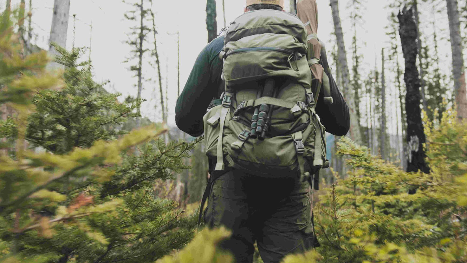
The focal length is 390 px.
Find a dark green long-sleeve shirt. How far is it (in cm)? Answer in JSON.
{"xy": [214, 87], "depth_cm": 181.8}
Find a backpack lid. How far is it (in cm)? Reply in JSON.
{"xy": [266, 25], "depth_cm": 158.7}
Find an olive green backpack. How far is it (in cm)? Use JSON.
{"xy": [268, 98], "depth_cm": 149.9}
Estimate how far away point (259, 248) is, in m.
1.627
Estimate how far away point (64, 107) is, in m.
1.842
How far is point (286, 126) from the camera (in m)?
1.487
